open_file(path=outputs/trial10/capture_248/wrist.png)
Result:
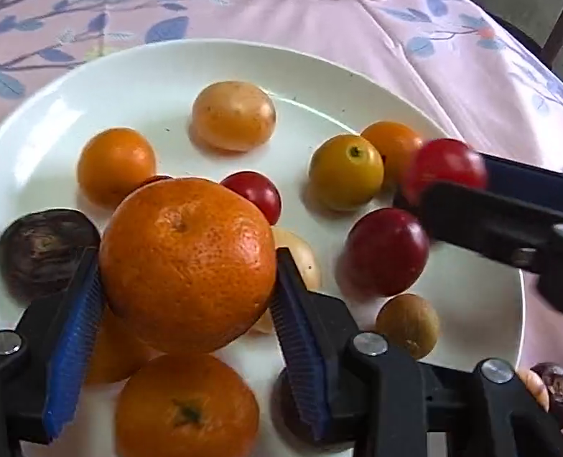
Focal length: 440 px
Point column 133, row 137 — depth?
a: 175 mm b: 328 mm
a
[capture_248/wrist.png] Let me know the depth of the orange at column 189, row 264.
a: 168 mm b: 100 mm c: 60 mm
b
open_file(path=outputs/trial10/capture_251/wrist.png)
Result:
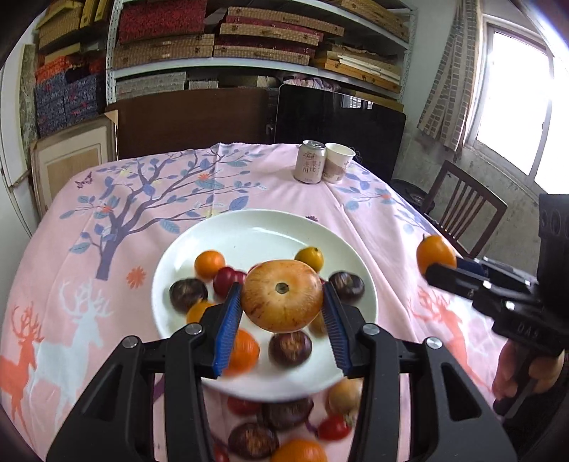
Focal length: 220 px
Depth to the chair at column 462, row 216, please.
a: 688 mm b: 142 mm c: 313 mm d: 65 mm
a
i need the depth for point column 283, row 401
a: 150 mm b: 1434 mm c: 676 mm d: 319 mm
a
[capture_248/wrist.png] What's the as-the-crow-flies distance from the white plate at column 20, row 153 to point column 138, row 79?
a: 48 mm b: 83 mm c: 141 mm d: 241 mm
b
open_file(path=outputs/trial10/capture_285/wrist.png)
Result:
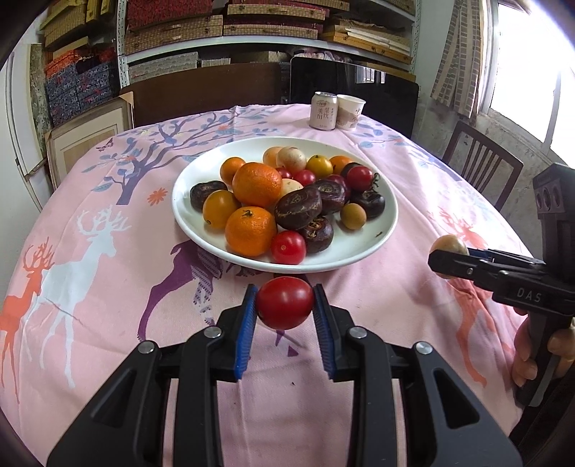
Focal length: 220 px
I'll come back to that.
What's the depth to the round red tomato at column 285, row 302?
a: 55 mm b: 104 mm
b
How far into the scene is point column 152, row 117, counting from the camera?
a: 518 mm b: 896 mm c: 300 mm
b
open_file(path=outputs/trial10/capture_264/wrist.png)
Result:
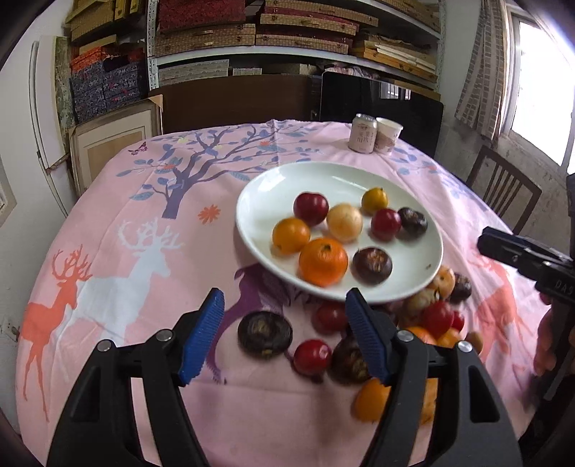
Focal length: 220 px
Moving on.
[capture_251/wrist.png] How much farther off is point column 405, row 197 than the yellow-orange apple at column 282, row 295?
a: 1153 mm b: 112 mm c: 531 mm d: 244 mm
a
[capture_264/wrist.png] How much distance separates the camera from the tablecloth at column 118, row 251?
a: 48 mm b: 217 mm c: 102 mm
b
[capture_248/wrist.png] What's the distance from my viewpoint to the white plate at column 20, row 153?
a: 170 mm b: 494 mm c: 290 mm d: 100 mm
a
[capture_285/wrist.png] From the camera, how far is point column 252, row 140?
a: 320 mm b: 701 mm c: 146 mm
a
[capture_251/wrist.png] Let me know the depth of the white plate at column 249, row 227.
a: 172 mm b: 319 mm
b
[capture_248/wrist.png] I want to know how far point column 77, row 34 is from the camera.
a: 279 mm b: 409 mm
a
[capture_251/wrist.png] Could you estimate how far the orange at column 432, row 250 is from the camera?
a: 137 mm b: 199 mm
a
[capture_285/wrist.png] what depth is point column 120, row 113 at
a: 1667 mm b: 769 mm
b
